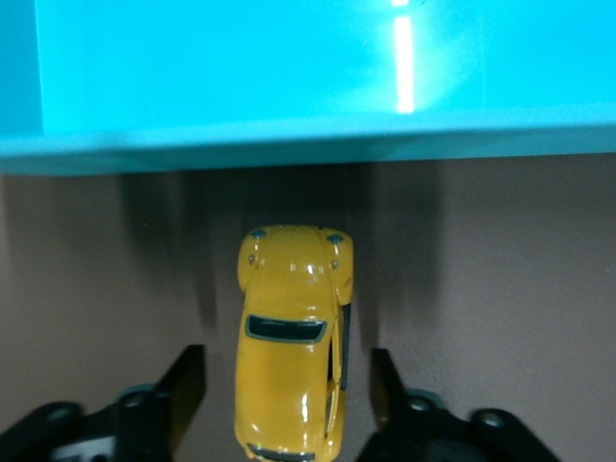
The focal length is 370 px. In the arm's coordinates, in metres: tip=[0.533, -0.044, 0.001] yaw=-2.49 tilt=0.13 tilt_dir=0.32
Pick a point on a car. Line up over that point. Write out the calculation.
Car: at (292, 338)
Where the gripper would land: (287, 376)
Error right in the picture ≈ 0.007 m
Error up in the picture ≈ 0.026 m
Picture right, in the arm's axes = (cos(yaw), sin(yaw)) = (cos(-2.49), sin(-2.49)) = (-0.795, -0.606)
Picture up, in the arm's axes = (-sin(yaw), cos(yaw)) = (0.606, -0.795)
Move = error right × picture right + error up × picture up = 0.007 × (-0.795, -0.606) + 0.026 × (0.606, -0.795) = (0.010, -0.025) m
Goal = tip + move = (0.533, -0.044) + (0.010, -0.025) = (0.543, -0.069) m
Length of the move = √(0.010² + (-0.025)²) = 0.027 m
Lined up before moving (within 0.02 m)? 0.027 ≥ 0.02, so no
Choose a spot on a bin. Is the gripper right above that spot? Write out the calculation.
Bin: at (289, 87)
Where the gripper would land: (287, 376)
Error right in the picture ≈ 0.003 m
Error up in the picture ≈ 0.127 m
Picture right, in the arm's axes = (cos(yaw), sin(yaw)) = (cos(-2.49), sin(-2.49)) = (-0.795, -0.606)
Picture up, in the arm's axes = (-sin(yaw), cos(yaw)) = (0.606, -0.795)
Move = error right × picture right + error up × picture up = 0.003 × (-0.795, -0.606) + 0.127 × (0.606, -0.795) = (0.075, -0.103) m
Goal = tip + move = (0.533, -0.044) + (0.075, -0.103) = (0.608, -0.147) m
Length of the move = √(0.075² + (-0.103)²) = 0.127 m
Lined up (within 0.02 m)? 0.127 ≥ 0.02, so no
